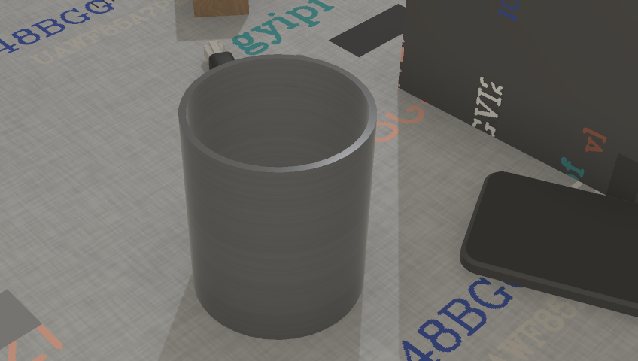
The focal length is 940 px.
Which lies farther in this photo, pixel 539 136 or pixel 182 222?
pixel 539 136

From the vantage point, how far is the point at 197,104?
38.3 cm

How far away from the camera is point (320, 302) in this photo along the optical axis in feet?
1.28

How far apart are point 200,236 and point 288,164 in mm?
69

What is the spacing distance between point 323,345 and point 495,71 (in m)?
0.18

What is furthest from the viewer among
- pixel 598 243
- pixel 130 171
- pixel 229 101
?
pixel 130 171

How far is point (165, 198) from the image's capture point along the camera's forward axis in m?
0.47

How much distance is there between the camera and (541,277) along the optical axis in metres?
0.42

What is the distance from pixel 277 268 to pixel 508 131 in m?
0.18

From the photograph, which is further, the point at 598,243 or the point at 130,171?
the point at 130,171

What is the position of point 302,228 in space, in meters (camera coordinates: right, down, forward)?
(-0.006, 0.018, 0.359)

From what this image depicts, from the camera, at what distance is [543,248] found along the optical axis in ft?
1.42

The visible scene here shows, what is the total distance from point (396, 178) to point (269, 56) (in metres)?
0.12

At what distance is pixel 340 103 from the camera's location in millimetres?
398

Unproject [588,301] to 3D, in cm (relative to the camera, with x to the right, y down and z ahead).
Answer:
(12.0, 5.4, 41.7)

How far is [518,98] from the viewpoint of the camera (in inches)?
19.08

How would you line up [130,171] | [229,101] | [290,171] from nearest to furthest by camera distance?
[290,171] < [229,101] < [130,171]

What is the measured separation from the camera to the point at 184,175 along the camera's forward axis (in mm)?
376

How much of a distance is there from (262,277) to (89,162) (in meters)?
0.15

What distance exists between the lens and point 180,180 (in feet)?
1.56

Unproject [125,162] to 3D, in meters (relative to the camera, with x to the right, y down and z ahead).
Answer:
(-0.100, -0.009, 0.486)
